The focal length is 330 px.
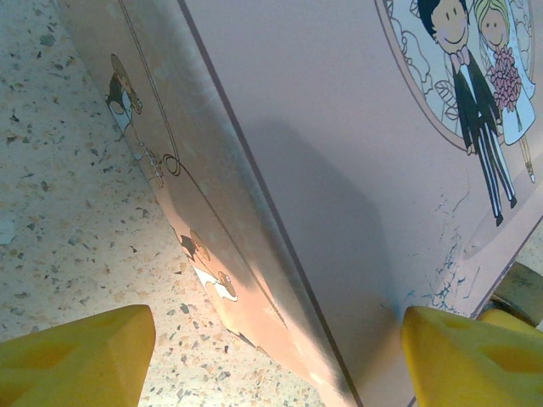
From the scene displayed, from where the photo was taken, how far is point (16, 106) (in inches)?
4.55

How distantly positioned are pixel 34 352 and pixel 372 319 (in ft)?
0.257

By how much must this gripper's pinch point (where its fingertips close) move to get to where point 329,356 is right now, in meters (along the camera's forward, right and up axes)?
(-0.015, 0.013, -0.002)

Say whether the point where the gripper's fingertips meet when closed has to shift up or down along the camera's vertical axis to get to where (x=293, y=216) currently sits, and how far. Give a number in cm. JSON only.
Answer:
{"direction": "up", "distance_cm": 3.1}

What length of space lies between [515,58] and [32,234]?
20.6cm

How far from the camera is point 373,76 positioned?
90 millimetres

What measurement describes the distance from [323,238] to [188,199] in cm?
4.8

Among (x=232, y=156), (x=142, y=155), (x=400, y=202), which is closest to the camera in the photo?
(x=232, y=156)

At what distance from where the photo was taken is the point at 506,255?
13.0 cm

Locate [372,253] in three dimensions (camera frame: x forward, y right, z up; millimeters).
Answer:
(86, 27, -13)

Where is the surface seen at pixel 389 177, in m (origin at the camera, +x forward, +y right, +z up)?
(0.091, 0.033, 0.007)

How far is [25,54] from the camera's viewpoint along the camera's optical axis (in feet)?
0.386

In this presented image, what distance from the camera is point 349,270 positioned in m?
0.082

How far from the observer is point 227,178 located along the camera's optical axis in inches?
2.90

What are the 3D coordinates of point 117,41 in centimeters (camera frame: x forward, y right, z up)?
(8.9, -4.2, 4.4)

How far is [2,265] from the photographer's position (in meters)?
0.111

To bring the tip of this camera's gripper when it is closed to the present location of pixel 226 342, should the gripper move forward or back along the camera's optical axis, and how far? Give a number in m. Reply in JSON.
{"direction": "forward", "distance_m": 0.061}

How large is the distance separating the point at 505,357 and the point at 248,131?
0.072 metres

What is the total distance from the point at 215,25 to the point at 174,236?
0.099m

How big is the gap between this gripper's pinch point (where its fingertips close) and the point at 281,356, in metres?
0.022

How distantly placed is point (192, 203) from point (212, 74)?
0.048 m

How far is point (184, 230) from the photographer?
0.127 m

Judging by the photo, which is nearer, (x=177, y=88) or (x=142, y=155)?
(x=177, y=88)

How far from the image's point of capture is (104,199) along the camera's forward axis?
0.425 feet

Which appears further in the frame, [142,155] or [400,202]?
[142,155]

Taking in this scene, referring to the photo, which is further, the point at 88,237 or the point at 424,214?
the point at 88,237

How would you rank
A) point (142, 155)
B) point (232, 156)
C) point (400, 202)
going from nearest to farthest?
point (232, 156)
point (400, 202)
point (142, 155)
